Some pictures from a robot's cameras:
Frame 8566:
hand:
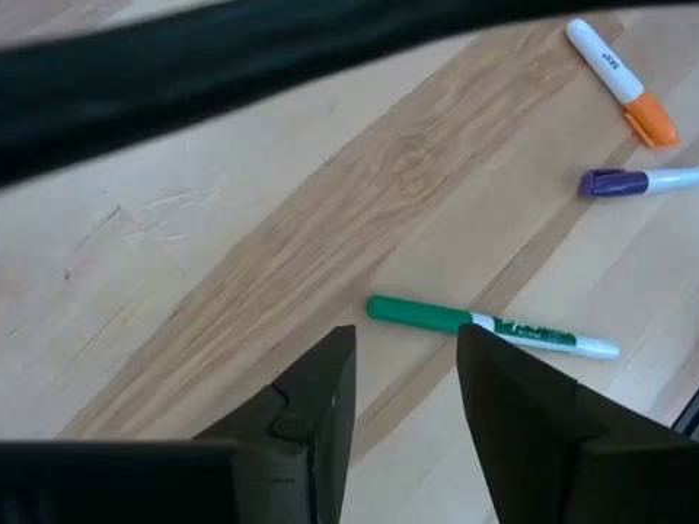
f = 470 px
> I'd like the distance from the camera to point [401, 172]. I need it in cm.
~20 centimeters
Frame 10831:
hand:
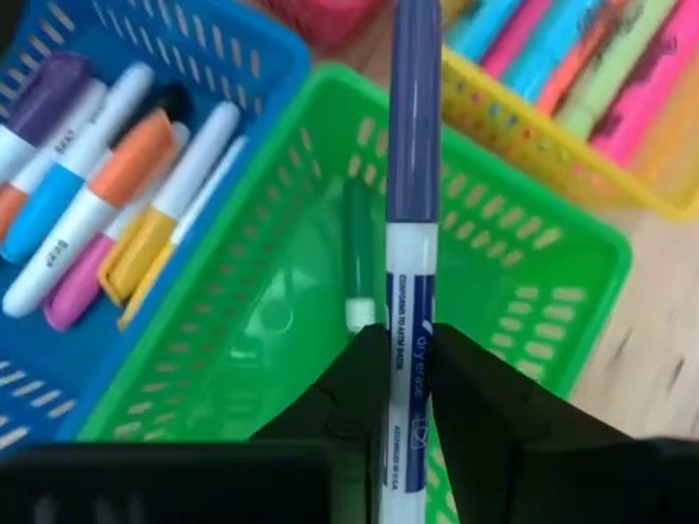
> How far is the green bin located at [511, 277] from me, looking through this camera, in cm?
~19 centimeters
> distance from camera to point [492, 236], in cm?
~17 centimeters
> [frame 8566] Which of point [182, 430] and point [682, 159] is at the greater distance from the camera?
Point [682, 159]
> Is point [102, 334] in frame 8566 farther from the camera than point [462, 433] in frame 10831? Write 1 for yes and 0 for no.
1
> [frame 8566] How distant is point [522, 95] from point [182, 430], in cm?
~21 centimeters
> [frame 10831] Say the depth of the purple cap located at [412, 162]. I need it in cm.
~10 centimeters
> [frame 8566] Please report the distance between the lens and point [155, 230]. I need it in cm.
~17 centimeters
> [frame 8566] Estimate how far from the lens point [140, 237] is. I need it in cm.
~17 centimeters
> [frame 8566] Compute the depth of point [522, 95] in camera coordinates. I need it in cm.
~22 centimeters
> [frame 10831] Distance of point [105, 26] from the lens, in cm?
~19 centimeters
